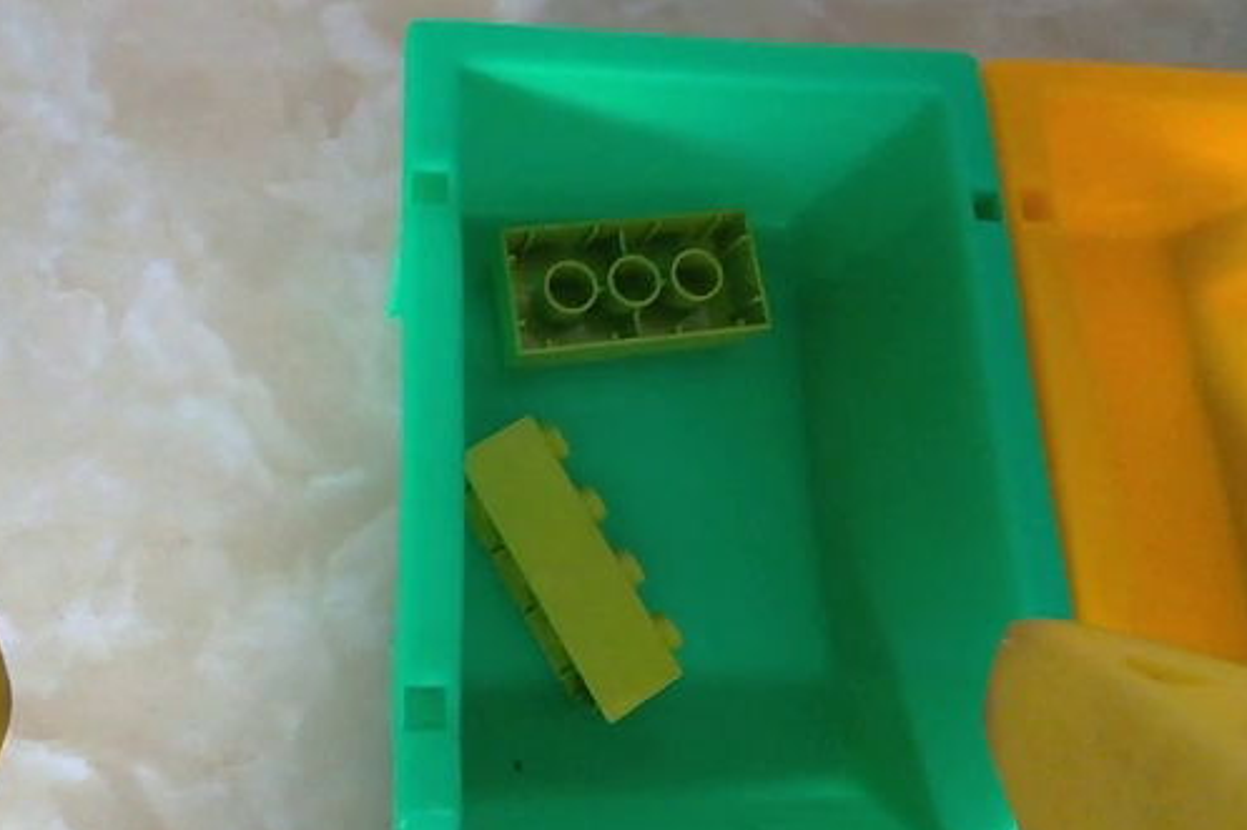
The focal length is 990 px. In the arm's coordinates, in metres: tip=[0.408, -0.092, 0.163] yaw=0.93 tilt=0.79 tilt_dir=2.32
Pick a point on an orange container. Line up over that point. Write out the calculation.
Orange container: pixel (1152, 184)
Going straight down, the gripper lands at: (418, 650)
Gap right in the image: about 0.188 m
Gap up in the image: about 0.113 m
Image right, in the arm's axes = (cos(yaw), sin(yaw)) = (cos(0.93), sin(0.93)) = (0.598, 0.802)
Image up, in the arm's axes = (-sin(yaw), cos(yaw)) = (-0.802, 0.598)
Move = gap right * image right + gap up * image up = 0.188 * (0.598, 0.802) + 0.113 * (-0.802, 0.598) = (0.022, 0.218) m
Target = tip + move = (0.408, -0.092) + (0.022, 0.218) = (0.430, 0.126) m
Length of the move = sqrt(0.022^2 + 0.218^2) = 0.219 m
Lined up already (within 0.02 m)? 0.219 >= 0.02, so no
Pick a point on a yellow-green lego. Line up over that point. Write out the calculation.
Yellow-green lego: pixel (573, 588)
Going straight down, the gripper lands at: (418, 650)
Gap right in the image: about 0.036 m
Gap up in the image: about 0.012 m
Image right, in the arm's axes = (cos(yaw), sin(yaw)) = (cos(0.93), sin(0.93)) = (0.598, 0.802)
Image up, in the arm's axes = (-sin(yaw), cos(yaw)) = (-0.802, 0.598)
Move = gap right * image right + gap up * image up = 0.036 * (0.598, 0.802) + 0.012 * (-0.802, 0.598) = (0.012, 0.036) m
Target = tip + move = (0.408, -0.092) + (0.012, 0.036) = (0.420, -0.056) m
Length of the move = sqrt(0.012^2 + 0.036^2) = 0.038 m
Lined up already (within 0.02 m)? 0.038 >= 0.02, so no
